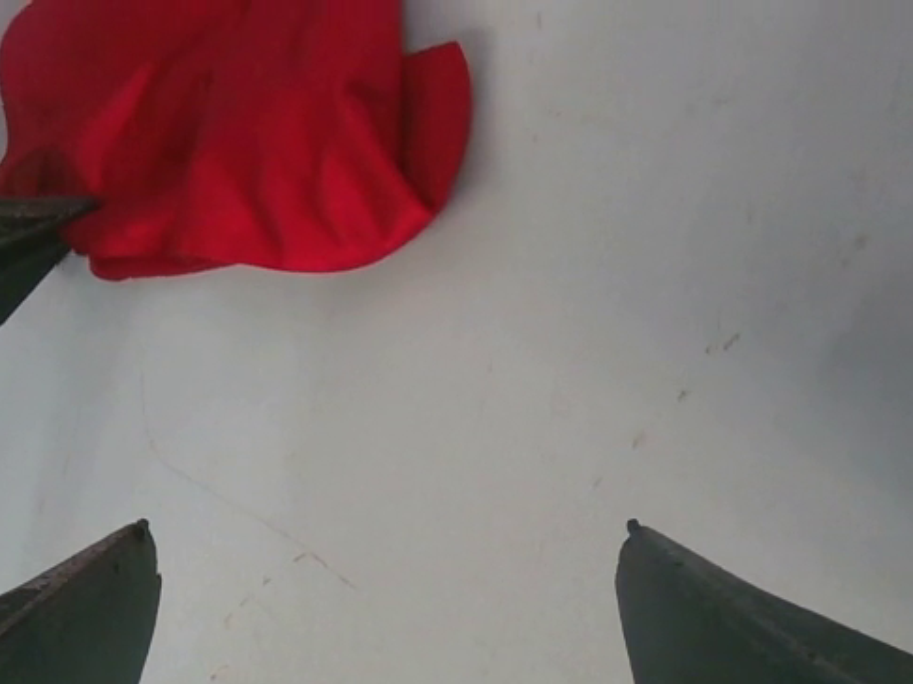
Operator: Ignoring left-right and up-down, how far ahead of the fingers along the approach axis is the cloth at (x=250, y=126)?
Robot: 17.4 centimetres
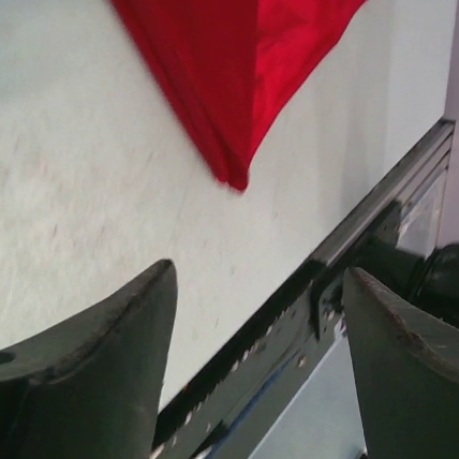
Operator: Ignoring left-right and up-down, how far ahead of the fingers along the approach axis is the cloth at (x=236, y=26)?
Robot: 15.7 centimetres
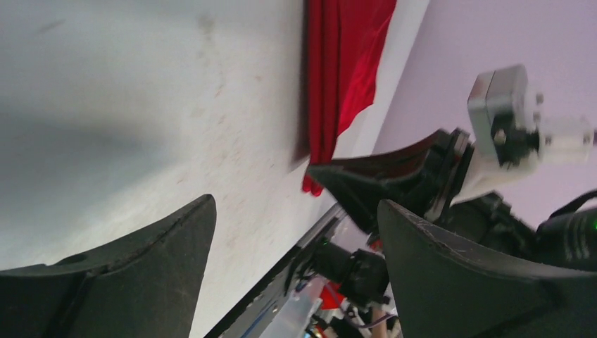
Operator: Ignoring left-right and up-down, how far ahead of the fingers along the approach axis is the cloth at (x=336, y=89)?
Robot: 13.3 centimetres
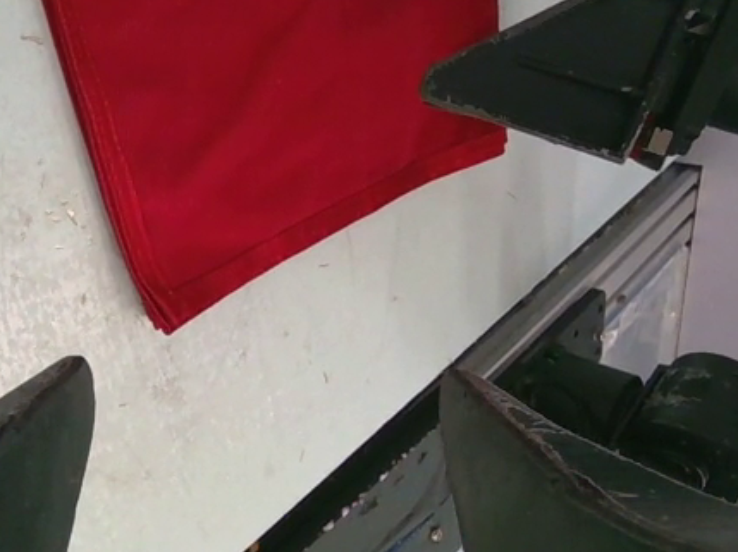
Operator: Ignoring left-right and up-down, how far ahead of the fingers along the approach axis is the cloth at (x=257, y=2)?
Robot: 17.3 centimetres
